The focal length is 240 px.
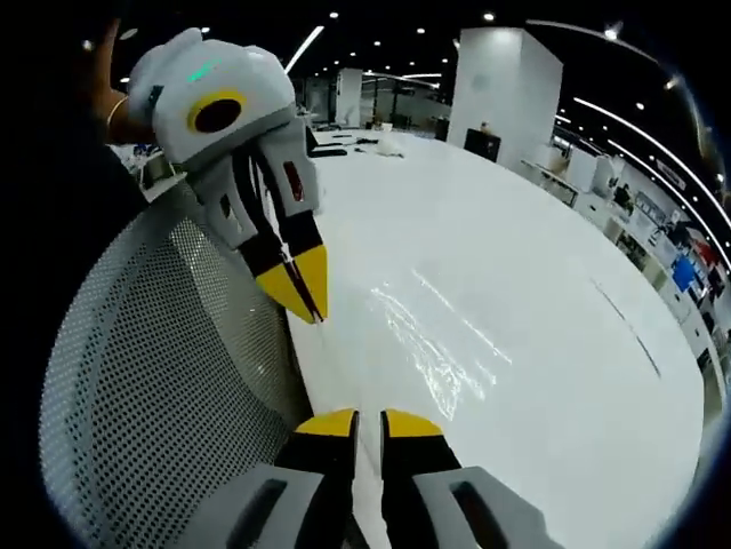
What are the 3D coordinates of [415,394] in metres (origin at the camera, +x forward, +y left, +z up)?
(0.197, -0.043, -0.089)

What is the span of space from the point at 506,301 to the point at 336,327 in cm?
22.8

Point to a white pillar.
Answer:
(503,86)

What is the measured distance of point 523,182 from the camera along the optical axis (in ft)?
2.914

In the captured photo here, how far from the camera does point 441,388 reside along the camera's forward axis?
0.662ft

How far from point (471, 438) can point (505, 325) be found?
15.0 cm

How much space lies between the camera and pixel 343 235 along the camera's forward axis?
14.63 inches

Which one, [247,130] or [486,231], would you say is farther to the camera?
[486,231]

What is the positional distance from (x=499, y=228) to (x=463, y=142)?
265.5 centimetres

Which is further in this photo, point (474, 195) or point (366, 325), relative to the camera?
point (474, 195)

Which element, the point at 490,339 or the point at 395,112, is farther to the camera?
the point at 395,112

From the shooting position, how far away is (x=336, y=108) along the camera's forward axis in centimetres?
435.8

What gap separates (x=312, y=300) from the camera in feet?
0.481

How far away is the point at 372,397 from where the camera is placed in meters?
0.193

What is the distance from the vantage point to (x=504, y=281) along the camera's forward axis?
12.61 inches

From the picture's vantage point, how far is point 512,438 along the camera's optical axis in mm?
162

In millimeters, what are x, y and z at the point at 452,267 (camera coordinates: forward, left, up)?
(333, -124, 38)

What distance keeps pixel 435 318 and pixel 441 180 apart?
1.831ft
